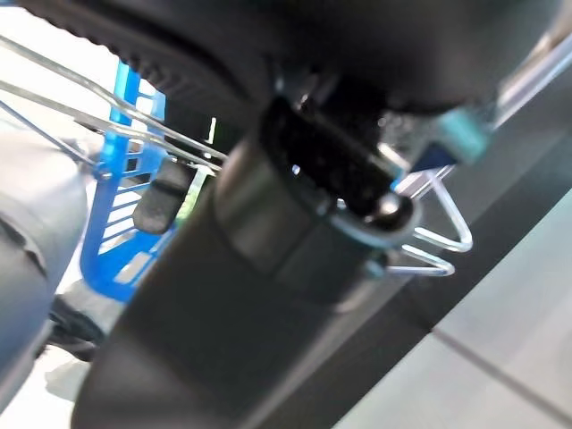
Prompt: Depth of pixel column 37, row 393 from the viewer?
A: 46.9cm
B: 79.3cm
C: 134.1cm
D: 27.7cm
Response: A

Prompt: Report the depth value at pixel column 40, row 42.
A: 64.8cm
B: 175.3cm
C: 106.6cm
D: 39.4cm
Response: D

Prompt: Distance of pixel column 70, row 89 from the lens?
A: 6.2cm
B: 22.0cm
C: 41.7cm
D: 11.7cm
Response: C

